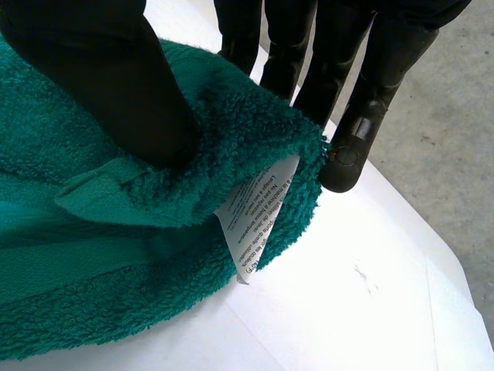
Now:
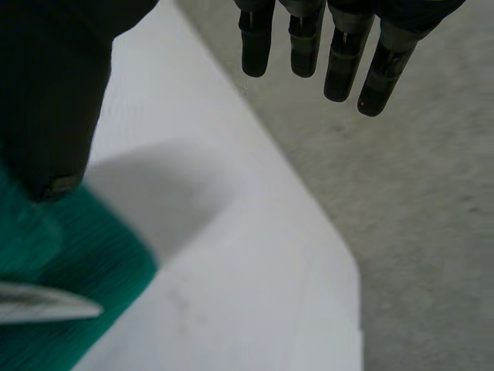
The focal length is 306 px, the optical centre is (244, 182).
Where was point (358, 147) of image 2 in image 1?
[446, 152]
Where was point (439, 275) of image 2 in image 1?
out of view
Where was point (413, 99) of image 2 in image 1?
out of view
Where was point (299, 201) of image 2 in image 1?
[399, 204]
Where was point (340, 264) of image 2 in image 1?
[445, 257]
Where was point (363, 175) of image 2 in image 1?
[454, 176]
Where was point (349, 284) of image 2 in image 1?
[457, 274]
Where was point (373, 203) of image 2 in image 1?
[466, 200]
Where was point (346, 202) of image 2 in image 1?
[439, 201]
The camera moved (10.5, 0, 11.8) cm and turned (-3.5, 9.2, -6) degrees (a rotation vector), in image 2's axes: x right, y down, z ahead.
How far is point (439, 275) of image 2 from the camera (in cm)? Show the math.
Same point in image 1: out of view, so can't triangulate
Depth ~ 53.7 cm
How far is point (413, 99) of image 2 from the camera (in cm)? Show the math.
Same point in image 1: out of view, so can't triangulate
Depth ~ 46.3 cm
